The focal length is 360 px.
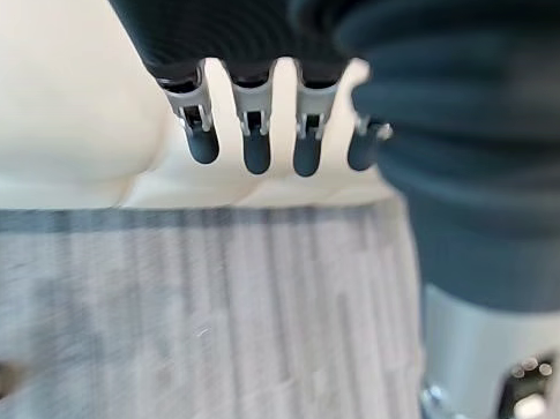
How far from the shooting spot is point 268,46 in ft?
0.275

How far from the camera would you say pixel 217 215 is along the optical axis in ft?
2.479

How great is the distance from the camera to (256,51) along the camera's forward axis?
86 mm

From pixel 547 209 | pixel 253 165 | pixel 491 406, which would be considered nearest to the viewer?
pixel 547 209

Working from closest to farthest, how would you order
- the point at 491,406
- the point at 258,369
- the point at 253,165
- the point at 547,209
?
1. the point at 547,209
2. the point at 491,406
3. the point at 253,165
4. the point at 258,369

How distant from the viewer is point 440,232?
6.4cm

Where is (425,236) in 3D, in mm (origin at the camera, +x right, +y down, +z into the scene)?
(28, 5, 67)

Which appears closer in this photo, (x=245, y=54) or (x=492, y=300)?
(x=492, y=300)

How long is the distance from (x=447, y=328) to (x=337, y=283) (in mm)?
842

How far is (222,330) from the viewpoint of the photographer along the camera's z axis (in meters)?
0.711

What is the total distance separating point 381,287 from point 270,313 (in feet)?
1.156

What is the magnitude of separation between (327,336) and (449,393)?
0.816m

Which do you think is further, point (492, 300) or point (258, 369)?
point (258, 369)

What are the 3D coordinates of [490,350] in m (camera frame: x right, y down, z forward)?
(0.040, 0.027, 0.066)

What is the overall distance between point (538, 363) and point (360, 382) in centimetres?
91.7

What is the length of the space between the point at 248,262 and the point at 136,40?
700 millimetres

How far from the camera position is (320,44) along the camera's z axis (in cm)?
7.7

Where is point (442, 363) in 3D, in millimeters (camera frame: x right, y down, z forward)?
(35, 34, 75)

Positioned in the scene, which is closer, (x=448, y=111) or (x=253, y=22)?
(x=448, y=111)

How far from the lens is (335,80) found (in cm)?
13.4

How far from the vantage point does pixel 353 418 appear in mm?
844

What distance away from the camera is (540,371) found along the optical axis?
6.5 centimetres

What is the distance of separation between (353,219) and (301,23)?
0.911 metres
